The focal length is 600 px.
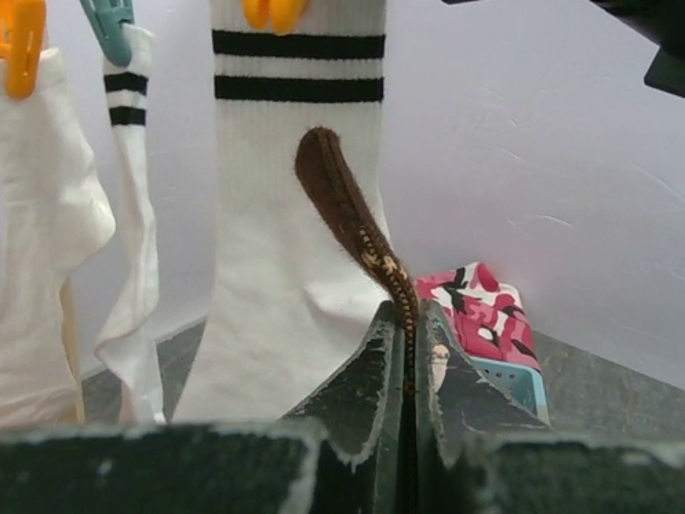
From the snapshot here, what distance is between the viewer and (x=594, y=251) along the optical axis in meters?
0.831

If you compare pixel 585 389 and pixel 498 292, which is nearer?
pixel 585 389

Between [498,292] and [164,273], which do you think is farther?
[498,292]

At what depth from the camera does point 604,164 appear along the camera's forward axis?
78.6 cm

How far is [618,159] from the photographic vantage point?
30.41 inches

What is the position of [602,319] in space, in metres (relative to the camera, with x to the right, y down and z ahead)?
(0.390, 0.094, 0.852)

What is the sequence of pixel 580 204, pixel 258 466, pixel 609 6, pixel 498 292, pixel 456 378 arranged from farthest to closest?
pixel 498 292
pixel 580 204
pixel 609 6
pixel 456 378
pixel 258 466

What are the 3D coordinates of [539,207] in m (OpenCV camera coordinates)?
(0.296, -0.074, 0.864)

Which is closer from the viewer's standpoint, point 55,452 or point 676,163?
point 55,452

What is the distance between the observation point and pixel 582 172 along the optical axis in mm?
809

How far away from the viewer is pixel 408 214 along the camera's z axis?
39.85 inches

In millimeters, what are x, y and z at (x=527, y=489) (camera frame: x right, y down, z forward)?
(10, 12, 31)

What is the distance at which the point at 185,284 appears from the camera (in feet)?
2.712

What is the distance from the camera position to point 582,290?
33.85 inches

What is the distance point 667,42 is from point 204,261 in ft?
2.290

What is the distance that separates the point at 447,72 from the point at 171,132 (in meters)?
0.415

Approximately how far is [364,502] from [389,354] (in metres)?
0.059

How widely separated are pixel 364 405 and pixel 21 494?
0.179 ft

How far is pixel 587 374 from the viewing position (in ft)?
2.597

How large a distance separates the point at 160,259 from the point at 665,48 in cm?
67.7

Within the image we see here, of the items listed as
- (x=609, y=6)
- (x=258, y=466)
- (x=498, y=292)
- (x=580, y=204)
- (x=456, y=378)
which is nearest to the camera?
(x=258, y=466)

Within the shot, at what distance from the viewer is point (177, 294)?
821mm

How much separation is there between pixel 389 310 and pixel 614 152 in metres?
0.751
